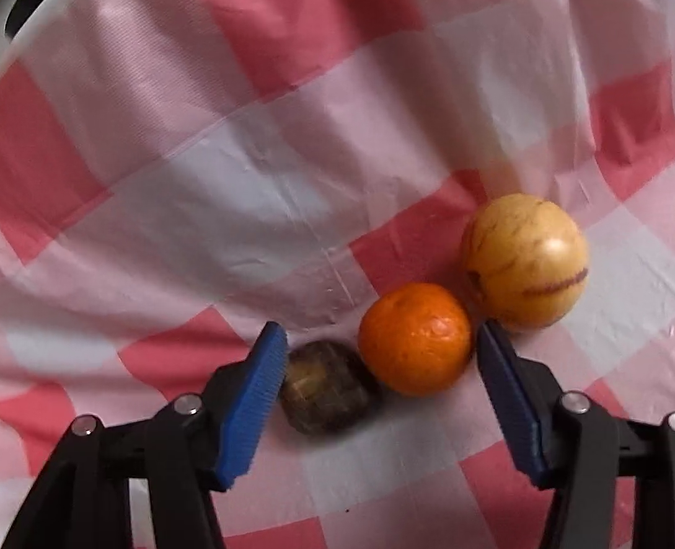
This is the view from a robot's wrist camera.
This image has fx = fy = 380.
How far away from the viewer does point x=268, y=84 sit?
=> 9.1 cm.
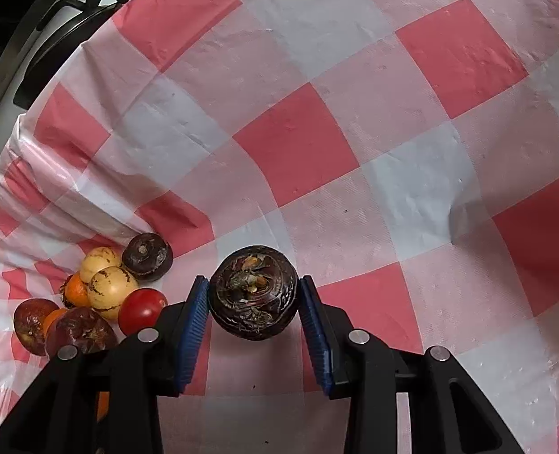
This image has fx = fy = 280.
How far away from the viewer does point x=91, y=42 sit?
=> 10.2 cm.
